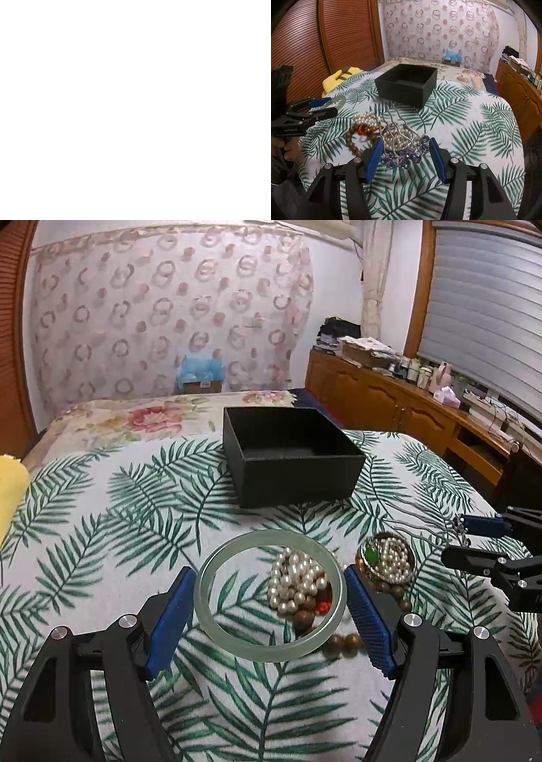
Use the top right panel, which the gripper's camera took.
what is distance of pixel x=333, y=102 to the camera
7.0 in.

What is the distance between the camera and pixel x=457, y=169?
2.4 in.

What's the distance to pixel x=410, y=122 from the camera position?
8.4 in.

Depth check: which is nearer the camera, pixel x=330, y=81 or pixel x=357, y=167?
Pixel x=357, y=167.

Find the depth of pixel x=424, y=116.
8.7 in.

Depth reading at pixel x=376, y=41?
44.1 in.

